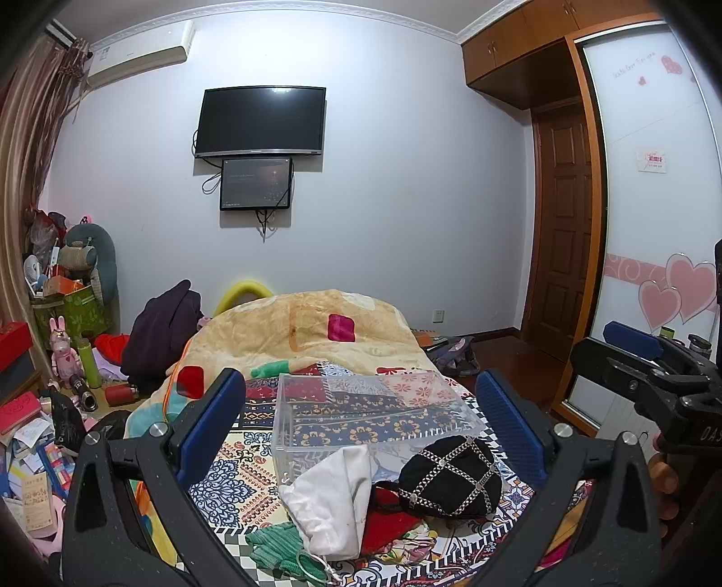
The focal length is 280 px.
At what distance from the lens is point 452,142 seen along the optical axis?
1669 millimetres

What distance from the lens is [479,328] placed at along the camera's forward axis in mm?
2117

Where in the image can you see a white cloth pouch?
(332, 501)

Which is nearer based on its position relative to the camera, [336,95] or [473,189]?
[336,95]

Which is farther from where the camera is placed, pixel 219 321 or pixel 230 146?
pixel 230 146

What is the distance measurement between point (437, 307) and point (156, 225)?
6.343ft

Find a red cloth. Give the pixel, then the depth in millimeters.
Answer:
(391,524), 201 millimeters

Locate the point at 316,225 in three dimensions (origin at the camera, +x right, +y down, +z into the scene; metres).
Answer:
(-0.258, -0.381, 1.559)

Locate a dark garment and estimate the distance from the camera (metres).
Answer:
[158,330], 0.685 metres

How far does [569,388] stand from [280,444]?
147.1 centimetres

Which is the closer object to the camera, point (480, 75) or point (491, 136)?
point (480, 75)

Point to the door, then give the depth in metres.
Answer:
(564, 226), 1.637 metres

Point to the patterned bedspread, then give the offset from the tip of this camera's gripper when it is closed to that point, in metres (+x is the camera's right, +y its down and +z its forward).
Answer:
(226,479), offset (-0.164, 0.193, 0.120)

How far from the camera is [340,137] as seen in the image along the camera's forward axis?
1463mm

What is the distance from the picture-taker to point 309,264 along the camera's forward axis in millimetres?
1602

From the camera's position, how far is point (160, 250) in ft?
4.282

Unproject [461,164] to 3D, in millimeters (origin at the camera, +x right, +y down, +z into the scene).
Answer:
(707, -901, 1727)

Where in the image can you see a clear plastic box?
[361,416]

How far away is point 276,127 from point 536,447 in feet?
5.324

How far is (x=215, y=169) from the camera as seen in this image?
1302 millimetres

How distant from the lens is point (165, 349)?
25.91 inches

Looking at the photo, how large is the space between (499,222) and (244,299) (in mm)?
1897

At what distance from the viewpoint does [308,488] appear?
0.696 ft
